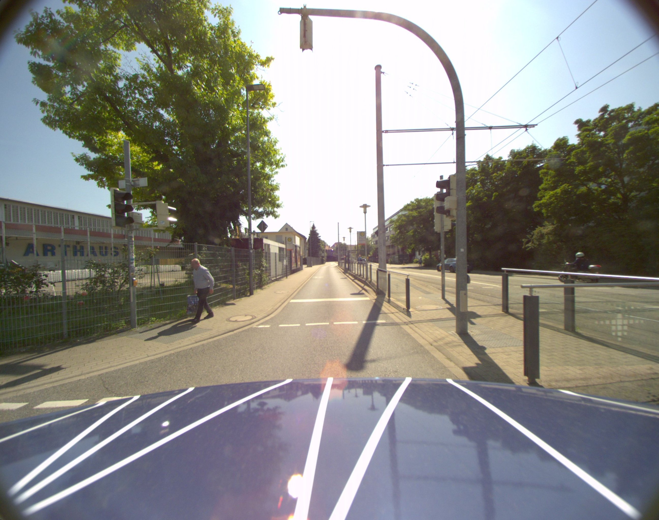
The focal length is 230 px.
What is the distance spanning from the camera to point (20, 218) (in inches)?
939

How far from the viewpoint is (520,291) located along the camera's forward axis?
876 centimetres

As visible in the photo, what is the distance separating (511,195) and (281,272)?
25.6 metres

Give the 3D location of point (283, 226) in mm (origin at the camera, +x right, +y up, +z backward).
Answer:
(-14592, 11105, -72088)

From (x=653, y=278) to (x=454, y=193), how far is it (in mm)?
16163

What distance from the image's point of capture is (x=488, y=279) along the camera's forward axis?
1327 cm

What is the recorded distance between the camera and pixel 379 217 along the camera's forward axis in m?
10.4

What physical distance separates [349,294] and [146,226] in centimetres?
4462

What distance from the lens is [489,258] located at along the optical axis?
2512 centimetres

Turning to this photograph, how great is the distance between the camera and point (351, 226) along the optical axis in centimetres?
2282

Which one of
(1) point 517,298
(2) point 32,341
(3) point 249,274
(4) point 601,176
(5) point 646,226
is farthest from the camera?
(4) point 601,176

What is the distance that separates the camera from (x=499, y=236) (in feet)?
81.2

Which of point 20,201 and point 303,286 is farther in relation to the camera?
point 20,201

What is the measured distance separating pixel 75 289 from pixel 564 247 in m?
24.7

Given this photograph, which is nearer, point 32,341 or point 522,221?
point 32,341

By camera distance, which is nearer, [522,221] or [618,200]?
[618,200]

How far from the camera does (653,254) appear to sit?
12037mm

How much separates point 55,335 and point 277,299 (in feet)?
20.3

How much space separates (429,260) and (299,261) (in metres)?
22.0

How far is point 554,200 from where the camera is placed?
702 inches

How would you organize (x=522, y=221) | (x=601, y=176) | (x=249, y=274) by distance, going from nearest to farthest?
(x=249, y=274), (x=601, y=176), (x=522, y=221)

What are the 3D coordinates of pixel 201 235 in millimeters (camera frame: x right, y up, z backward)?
(-6888, 1458, -12344)

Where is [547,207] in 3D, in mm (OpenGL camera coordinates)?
(14870, 3748, -15852)
